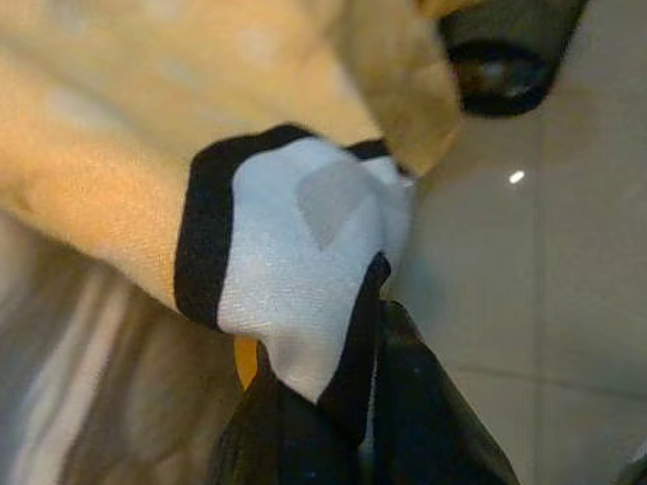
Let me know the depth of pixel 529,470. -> 0.641 meters.
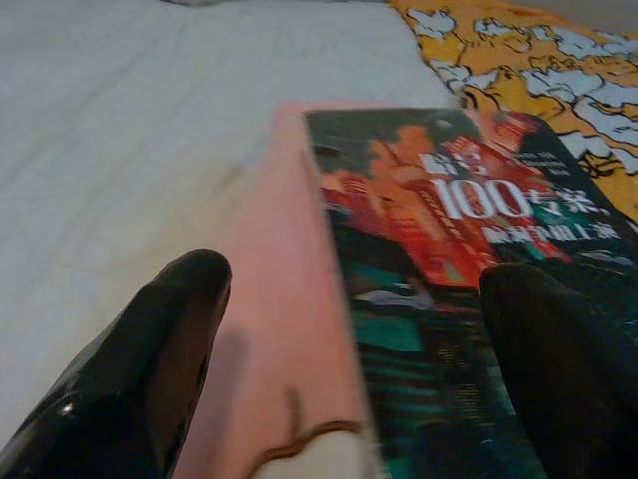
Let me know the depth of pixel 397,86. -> 0.601 meters.
